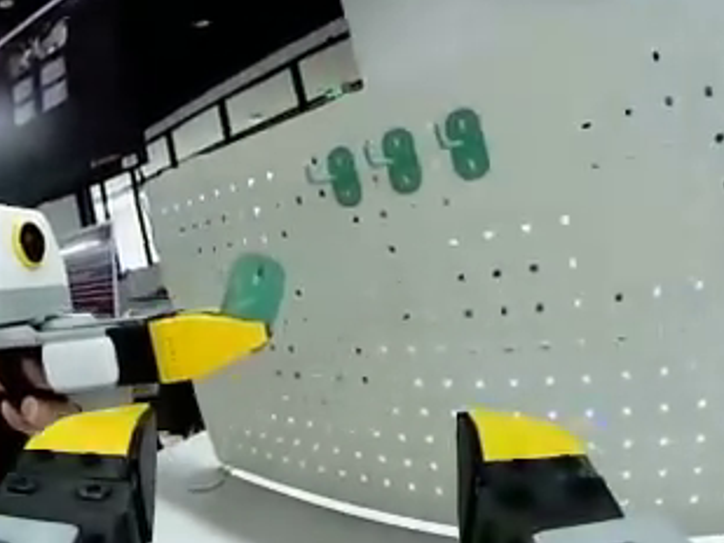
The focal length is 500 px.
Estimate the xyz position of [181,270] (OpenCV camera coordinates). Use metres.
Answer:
(-0.199, 0.002, 0.528)

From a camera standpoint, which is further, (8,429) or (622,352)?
(622,352)

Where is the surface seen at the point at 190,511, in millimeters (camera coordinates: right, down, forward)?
(-180, 280, 492)

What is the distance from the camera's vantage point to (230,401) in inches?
20.89

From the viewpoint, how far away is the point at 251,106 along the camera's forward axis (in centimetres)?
420.6

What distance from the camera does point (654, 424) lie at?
10.66 inches

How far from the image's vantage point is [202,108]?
14.792ft

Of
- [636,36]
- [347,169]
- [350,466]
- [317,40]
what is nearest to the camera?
[636,36]

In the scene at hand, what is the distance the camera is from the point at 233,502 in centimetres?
50.5

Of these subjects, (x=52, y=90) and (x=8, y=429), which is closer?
(x=8, y=429)

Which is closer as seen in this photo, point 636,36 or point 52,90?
point 636,36

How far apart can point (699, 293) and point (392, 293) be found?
0.703ft

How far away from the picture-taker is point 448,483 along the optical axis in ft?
1.238

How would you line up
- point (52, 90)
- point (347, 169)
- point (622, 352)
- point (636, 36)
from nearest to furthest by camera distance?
point (636, 36) → point (622, 352) → point (347, 169) → point (52, 90)

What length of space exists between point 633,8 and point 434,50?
268.4cm

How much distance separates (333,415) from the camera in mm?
435

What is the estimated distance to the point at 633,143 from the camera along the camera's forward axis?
24.4cm

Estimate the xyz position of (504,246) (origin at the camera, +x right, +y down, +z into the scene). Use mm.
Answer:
(91, -13, 307)

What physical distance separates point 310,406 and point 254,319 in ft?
0.863

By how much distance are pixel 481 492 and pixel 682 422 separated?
259 millimetres

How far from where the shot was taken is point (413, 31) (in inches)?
105.44

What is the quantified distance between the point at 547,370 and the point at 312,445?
9.83 inches

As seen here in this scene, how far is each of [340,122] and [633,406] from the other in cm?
28.7
